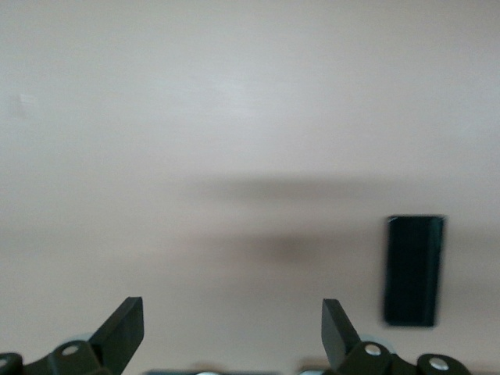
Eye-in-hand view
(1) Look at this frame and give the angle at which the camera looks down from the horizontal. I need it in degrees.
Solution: 79
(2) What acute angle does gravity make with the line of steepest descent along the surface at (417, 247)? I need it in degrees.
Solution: 89
